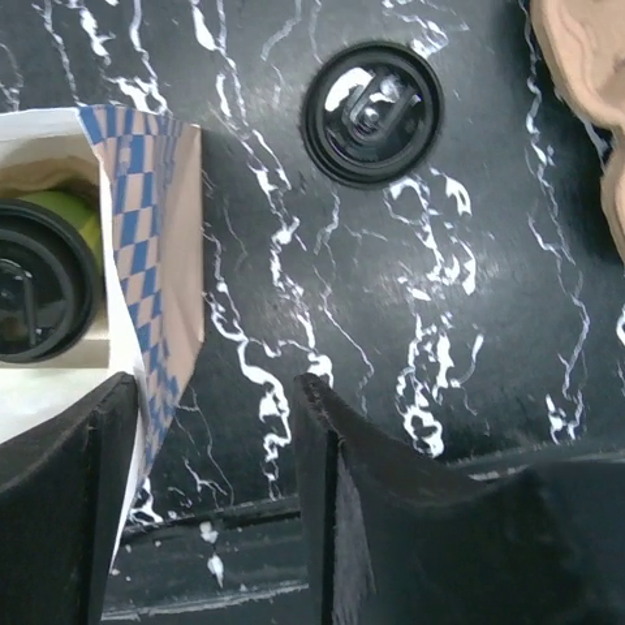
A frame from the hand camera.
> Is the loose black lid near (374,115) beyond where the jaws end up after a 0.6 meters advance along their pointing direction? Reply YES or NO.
NO
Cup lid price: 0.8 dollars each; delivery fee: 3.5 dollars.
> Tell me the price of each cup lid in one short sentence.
Each cup lid costs 0.8 dollars.
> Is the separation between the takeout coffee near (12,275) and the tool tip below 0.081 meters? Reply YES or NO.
NO
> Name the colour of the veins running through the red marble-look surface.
White, but the surface is black.
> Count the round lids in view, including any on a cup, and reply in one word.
Two
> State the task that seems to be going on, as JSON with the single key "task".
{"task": "packing takeout cups and lids"}
